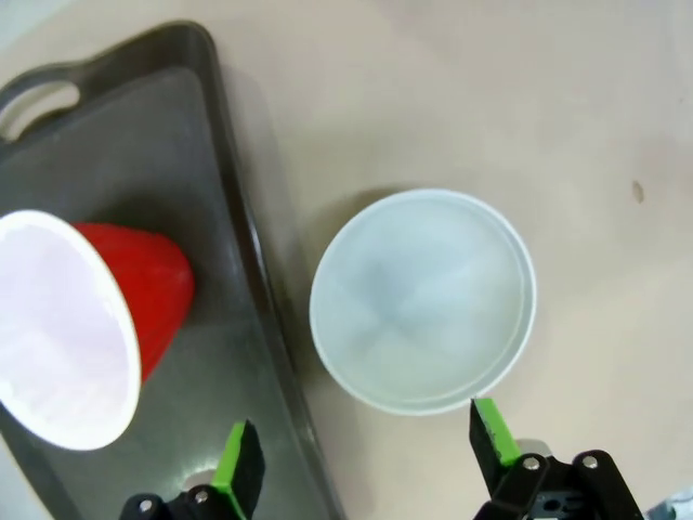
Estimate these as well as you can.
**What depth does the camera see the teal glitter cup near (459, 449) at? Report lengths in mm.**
I'd need a view that shows the teal glitter cup, and this one doesn't.

**Say how far the spot at pixel (380, 170) is from the bowl near (422, 301). Report lengths in mm.**
About 83 mm.

**Find the distance between the spot at pixel (338, 348) and the camera. Report lengths in mm.**
220 mm from the camera.

**How far does the spot at pixel (147, 30) lie from the point of view of this shot? Report lengths in mm.**
The camera is 182 mm from the spot at pixel (147, 30).

